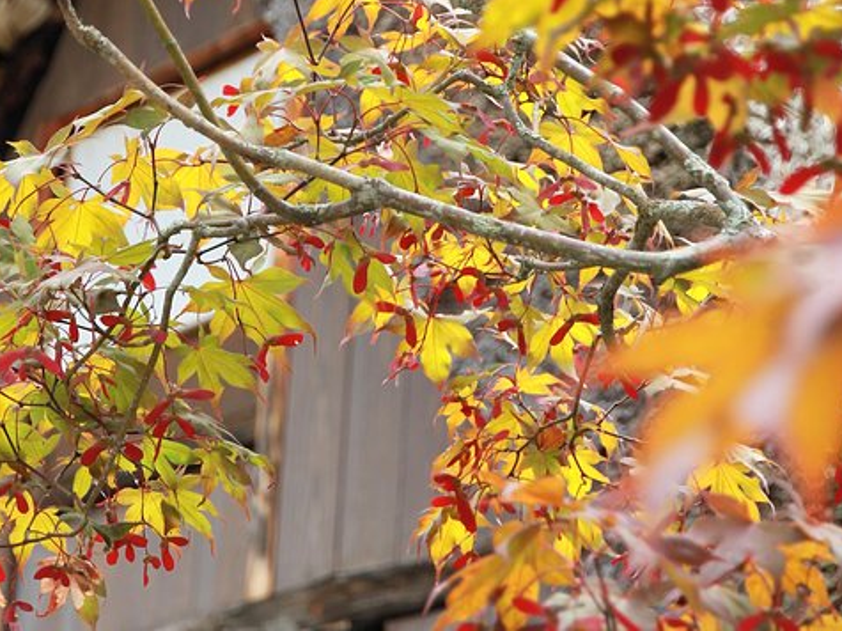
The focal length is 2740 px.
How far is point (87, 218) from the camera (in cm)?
276.9
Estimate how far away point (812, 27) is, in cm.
203.9
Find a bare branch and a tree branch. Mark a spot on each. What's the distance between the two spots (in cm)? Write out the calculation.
Bare branch: at (387, 188), depth: about 242.9 cm
Tree branch: at (163, 29), depth: about 246.4 cm
Difference in the image plane: about 24.6 cm
Depth difference = 246.4 - 242.9 = 3.5 cm
Straight-line distance = sqrt(difference in the image plane^2 + depth difference^2) = sqrt(24.6^2 + 3.5^2) = 24.8 cm
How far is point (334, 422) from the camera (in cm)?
362.0
